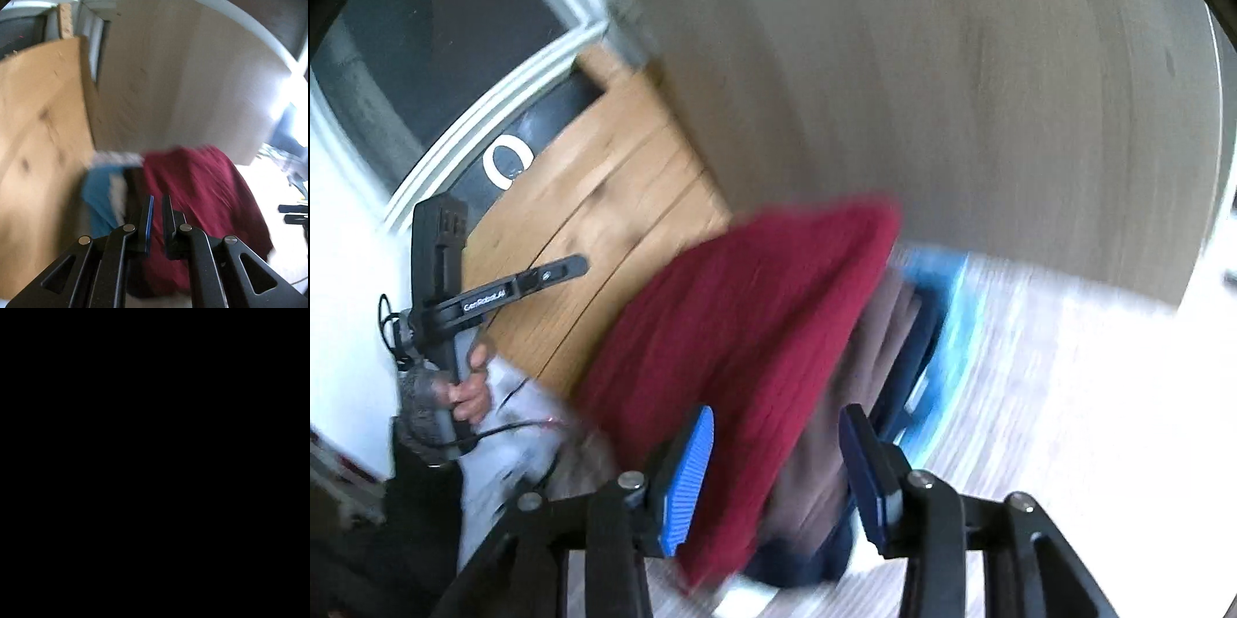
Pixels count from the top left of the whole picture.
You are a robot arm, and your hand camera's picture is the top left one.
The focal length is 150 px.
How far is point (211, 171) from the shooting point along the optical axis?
0.727 feet

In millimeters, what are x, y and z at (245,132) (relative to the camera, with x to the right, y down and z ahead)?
(291, -73, 400)

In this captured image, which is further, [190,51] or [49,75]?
[190,51]

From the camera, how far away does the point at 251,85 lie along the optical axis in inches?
12.02

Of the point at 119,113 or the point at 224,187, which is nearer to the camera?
the point at 224,187

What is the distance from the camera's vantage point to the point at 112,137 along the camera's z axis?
35.0cm

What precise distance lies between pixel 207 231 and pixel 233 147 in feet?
1.159

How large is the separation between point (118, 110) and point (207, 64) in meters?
0.230

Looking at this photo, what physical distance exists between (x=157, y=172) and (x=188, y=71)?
0.756 ft

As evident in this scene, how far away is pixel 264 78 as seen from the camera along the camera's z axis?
0.292 metres

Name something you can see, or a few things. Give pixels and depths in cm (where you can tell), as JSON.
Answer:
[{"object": "red garment", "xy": [198, 189], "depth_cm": 19.4}, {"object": "wooden board", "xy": [31, 141]}, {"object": "beige panel", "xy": [185, 82], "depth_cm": 29.4}]

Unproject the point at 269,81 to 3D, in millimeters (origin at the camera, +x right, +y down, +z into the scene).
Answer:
(344, -228, 296)

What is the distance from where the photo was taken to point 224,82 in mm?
299

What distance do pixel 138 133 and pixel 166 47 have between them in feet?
0.690

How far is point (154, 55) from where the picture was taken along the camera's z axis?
9.81 inches

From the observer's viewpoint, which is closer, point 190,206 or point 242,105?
point 190,206

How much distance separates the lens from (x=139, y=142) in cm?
37.1

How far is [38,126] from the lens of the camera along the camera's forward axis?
109 millimetres
